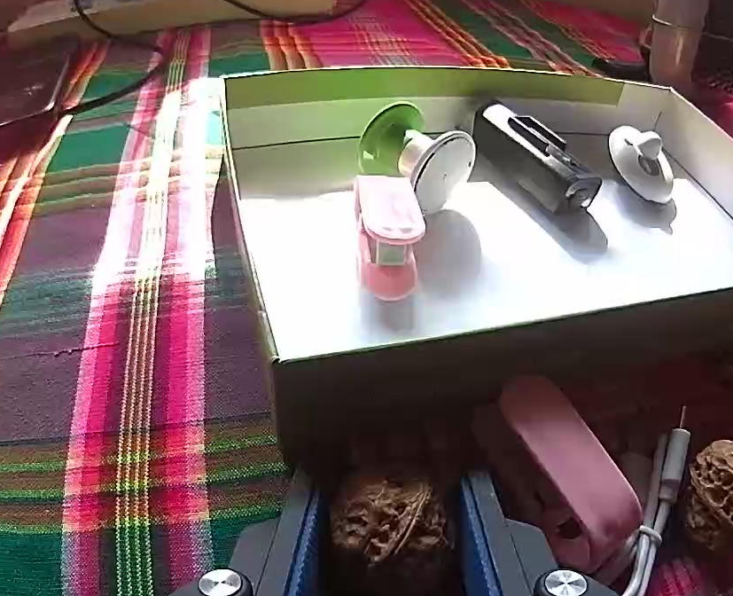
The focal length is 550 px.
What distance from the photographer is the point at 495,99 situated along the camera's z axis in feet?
0.791

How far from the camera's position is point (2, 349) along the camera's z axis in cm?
14.7

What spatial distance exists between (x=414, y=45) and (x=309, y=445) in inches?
11.88

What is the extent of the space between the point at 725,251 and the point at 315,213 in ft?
0.608

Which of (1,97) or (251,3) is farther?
(251,3)

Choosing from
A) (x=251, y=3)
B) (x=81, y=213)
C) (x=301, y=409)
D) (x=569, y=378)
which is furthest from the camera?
(x=251, y=3)

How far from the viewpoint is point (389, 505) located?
10.3 centimetres

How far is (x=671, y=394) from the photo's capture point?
0.509 ft

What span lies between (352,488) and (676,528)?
0.092 metres

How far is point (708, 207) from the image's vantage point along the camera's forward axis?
23.9cm

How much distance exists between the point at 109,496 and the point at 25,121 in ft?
0.675

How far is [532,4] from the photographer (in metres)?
0.499

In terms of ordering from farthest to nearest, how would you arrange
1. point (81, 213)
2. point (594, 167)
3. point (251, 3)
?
point (251, 3) > point (594, 167) > point (81, 213)

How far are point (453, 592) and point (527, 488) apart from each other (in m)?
0.030

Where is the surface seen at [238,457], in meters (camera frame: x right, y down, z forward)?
(-0.033, 0.040, 0.131)

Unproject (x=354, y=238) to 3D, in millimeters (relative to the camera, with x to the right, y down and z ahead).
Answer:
(-4, -21, 190)

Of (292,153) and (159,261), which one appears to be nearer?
(159,261)

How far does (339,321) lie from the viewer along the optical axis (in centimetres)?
16.3

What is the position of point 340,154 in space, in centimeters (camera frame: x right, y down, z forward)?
(-1.1, -6.1, 22.7)

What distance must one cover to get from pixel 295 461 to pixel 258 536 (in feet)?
0.135

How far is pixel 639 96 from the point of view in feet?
0.852

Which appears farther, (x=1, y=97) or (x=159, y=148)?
(x=1, y=97)

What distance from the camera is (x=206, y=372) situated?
14.9cm
